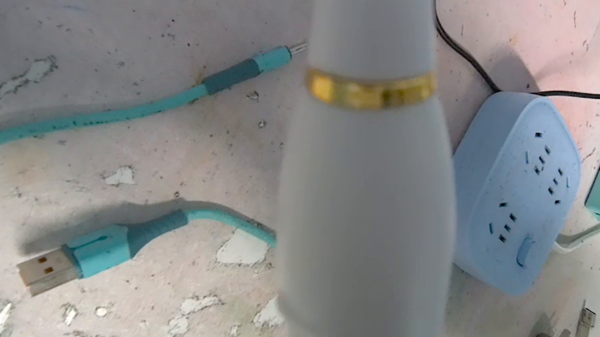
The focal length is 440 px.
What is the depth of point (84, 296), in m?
0.148
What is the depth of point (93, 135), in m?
0.138
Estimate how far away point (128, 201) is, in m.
0.149
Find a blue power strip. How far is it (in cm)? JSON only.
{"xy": [519, 165], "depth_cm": 23.6}
